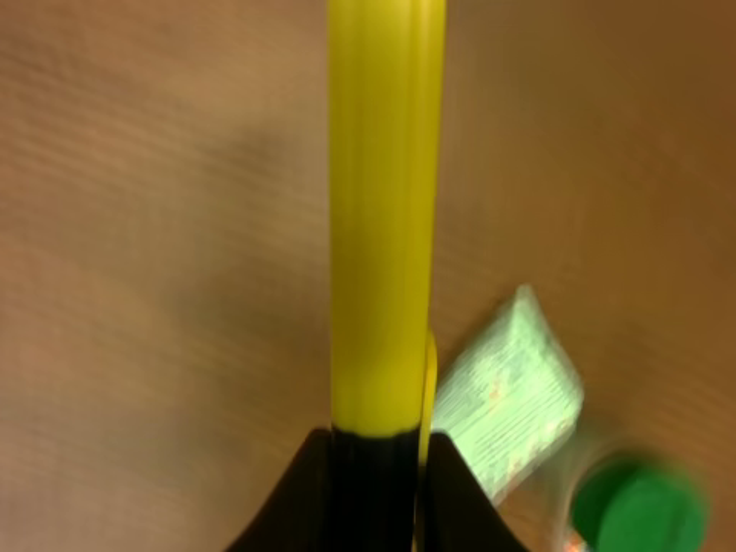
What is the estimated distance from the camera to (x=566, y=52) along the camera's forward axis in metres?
0.280

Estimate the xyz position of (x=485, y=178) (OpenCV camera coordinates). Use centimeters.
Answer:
(6.7, -5.6, 28.2)

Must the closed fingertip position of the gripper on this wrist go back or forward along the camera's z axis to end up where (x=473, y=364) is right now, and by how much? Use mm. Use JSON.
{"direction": "forward", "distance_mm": 180}

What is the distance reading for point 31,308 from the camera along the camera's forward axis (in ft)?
0.800

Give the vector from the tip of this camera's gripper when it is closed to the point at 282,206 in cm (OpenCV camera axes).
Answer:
(-4.7, -7.1, 16.6)

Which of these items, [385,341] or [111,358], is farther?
[111,358]

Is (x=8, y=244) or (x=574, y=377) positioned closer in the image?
(x=8, y=244)

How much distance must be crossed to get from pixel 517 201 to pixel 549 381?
0.104m

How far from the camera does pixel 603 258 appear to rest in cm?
30.6

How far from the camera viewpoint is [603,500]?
0.253 m

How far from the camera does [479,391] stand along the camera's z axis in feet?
0.899

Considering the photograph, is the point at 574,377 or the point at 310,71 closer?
the point at 310,71

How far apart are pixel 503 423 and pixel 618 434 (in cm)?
11.0

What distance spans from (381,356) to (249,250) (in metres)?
0.203

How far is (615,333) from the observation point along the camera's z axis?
1.036 feet

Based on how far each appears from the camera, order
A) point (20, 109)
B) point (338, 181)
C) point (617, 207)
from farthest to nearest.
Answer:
1. point (617, 207)
2. point (20, 109)
3. point (338, 181)

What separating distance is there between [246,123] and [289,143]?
0.023m

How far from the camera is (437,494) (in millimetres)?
68

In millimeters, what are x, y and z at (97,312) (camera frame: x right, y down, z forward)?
(-134, 18, 250)

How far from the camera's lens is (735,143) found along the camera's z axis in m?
0.314

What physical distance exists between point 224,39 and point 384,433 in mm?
231

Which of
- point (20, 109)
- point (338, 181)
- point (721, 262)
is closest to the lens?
point (338, 181)

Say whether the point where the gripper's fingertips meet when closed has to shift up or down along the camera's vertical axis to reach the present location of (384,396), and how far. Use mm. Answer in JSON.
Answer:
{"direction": "up", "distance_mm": 17}

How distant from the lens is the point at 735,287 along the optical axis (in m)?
0.331

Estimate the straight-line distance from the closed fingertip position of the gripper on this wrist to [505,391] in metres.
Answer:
0.195

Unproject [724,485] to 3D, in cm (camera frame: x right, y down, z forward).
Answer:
(26.4, 15.5, 35.6)
